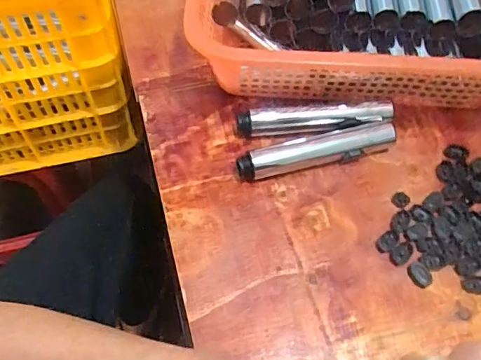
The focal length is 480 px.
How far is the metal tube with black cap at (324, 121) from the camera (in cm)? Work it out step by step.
Edge pixels: (235, 124), (393, 114)
Actual span ≈ 15.4 cm
Apparent span = √((393 − 235)² + (124 − 114)²) = 158 px
Distance = focal length × actual span ÷ apparent span = 480 × 15.4 ÷ 158 = 46.8 cm
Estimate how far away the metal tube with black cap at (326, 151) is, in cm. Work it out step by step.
Edge pixels: (237, 169), (396, 132)
Actual span ≈ 15.4 cm
Apparent span = √((396 − 237)² + (169 − 132)²) = 163 px
Distance = focal length × actual span ÷ apparent span = 480 × 15.4 ÷ 163 = 45.3 cm
